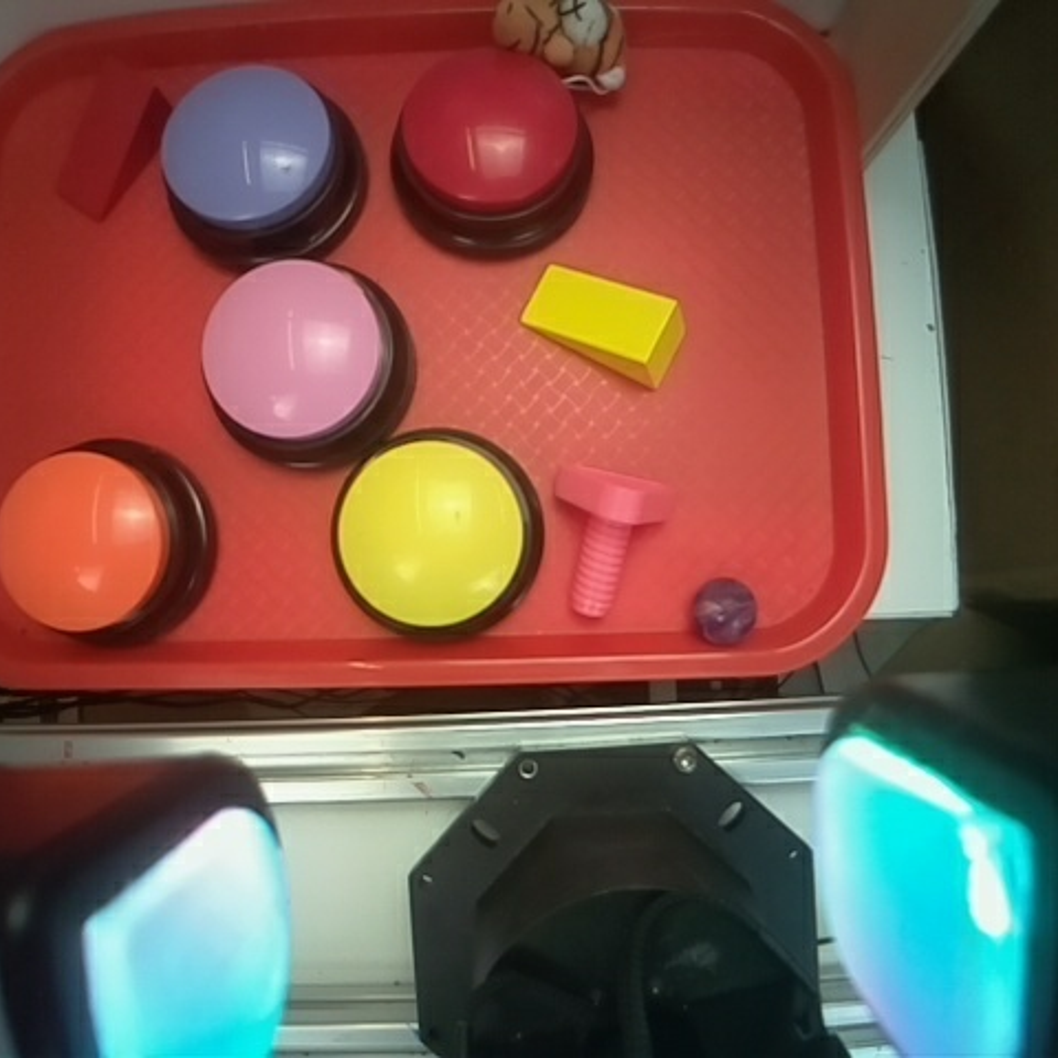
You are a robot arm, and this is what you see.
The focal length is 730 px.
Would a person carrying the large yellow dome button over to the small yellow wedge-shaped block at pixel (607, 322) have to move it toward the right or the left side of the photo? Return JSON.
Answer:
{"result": "right"}
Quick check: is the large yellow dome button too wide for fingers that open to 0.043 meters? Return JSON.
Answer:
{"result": true}
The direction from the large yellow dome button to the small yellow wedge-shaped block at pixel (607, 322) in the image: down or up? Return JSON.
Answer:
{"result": "up"}
